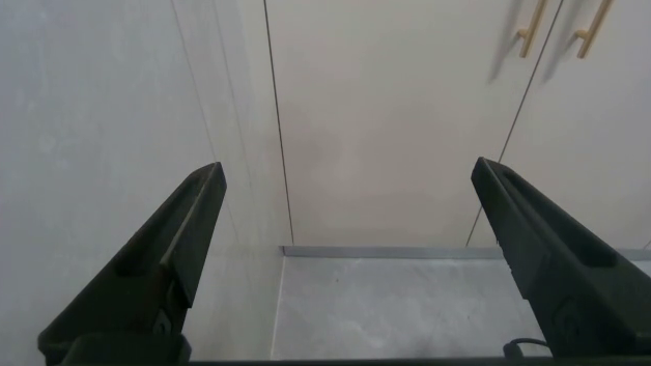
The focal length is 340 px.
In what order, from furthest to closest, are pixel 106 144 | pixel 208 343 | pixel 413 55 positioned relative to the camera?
pixel 413 55, pixel 208 343, pixel 106 144

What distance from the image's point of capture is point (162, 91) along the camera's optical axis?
0.229 metres

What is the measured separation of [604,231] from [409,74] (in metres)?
0.598

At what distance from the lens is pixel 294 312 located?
764mm

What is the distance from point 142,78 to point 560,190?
28.32 inches

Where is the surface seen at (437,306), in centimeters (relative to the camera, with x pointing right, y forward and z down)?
(26.2, 77.1, 28.6)

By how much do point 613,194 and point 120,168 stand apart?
824 mm

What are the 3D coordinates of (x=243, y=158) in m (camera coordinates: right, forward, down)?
(-0.105, 0.432, -0.032)

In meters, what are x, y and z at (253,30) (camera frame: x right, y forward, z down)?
(-0.095, 0.449, -0.204)

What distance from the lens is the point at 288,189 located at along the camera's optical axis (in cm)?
63.6

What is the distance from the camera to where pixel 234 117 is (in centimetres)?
39.3

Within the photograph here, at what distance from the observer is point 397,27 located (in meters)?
0.452

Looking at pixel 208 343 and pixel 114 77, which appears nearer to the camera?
pixel 114 77

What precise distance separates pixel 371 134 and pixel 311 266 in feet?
1.353

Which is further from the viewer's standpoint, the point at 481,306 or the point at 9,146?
the point at 481,306

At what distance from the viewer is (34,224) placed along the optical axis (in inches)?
5.39

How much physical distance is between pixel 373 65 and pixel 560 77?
0.283 meters

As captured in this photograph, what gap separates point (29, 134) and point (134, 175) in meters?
0.071

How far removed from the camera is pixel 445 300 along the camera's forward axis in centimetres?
77.9

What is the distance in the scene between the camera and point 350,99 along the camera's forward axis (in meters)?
0.520

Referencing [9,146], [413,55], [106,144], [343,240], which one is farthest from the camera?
[343,240]

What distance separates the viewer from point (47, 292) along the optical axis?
145 millimetres

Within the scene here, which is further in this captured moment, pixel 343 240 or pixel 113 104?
pixel 343 240
